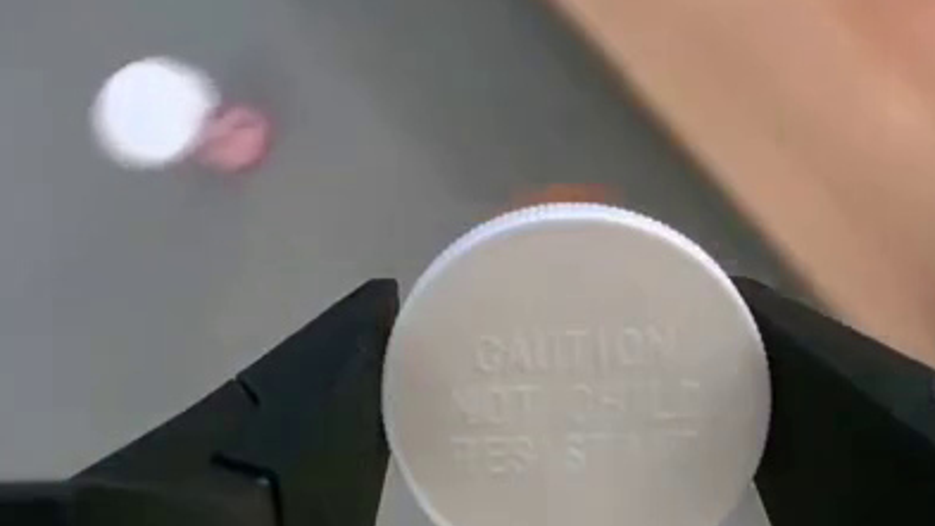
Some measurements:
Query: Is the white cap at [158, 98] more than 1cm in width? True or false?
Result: True.
